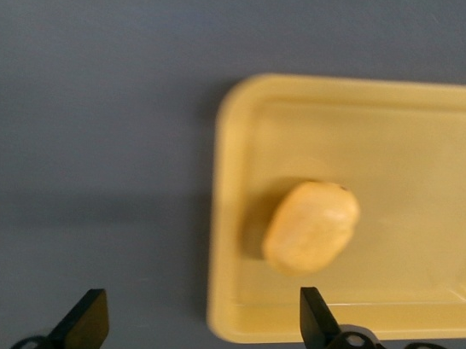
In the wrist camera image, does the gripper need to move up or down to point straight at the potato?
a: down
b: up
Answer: b
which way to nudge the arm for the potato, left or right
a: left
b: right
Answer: b
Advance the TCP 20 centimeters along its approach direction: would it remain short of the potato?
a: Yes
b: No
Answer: b
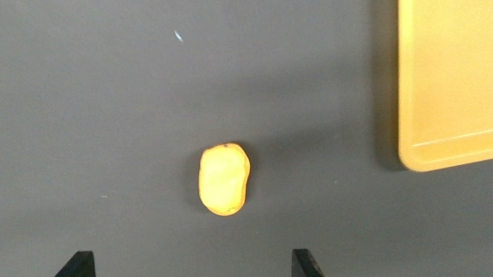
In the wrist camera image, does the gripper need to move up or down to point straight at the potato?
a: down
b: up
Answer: b
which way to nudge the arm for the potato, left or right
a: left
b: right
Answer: b
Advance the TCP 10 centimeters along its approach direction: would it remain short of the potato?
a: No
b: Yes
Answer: b
